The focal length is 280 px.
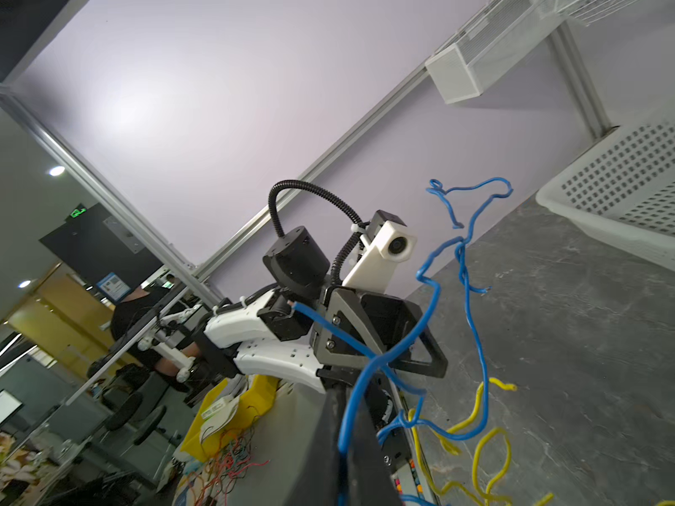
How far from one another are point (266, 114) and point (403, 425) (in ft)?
2.122

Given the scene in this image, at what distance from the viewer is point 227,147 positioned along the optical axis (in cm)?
67.4

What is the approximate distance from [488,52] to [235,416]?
3.176 feet

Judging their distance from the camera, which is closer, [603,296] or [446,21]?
[603,296]

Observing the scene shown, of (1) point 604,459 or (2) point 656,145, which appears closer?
(1) point 604,459

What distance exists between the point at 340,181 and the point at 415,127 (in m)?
0.219

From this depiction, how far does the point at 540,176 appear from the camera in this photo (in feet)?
2.420

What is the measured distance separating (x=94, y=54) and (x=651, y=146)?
3.521 feet

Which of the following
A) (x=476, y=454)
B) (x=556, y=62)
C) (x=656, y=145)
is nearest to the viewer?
(x=476, y=454)

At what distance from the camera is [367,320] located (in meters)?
0.241

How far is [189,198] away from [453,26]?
0.727m

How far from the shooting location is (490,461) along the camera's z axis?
1.183 feet

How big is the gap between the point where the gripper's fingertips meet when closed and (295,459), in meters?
0.617

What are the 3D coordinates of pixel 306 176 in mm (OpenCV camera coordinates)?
(-73, -173, 681)

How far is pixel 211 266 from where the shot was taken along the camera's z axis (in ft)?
2.400

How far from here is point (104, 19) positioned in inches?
23.09

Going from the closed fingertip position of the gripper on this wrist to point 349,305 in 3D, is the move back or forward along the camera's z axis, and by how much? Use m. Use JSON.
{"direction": "forward", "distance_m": 0.158}

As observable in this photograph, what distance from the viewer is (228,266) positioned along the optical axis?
0.754 metres

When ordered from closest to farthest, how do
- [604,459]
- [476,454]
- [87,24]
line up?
[604,459] < [476,454] < [87,24]

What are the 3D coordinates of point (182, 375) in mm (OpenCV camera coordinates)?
(-647, 480, 1215)

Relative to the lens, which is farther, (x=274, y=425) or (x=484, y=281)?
(x=274, y=425)

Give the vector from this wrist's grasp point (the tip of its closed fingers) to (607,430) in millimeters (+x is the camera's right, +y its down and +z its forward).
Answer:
(287, 130, 208)

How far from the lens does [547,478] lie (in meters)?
0.311

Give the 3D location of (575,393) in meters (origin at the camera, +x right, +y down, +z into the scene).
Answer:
(0.290, 0.160, 0.347)

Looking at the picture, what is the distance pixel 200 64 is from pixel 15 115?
1.327 ft

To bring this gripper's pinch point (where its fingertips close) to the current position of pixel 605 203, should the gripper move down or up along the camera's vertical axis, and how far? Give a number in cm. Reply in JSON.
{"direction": "up", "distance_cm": 12.6}

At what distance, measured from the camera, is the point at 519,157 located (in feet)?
2.362
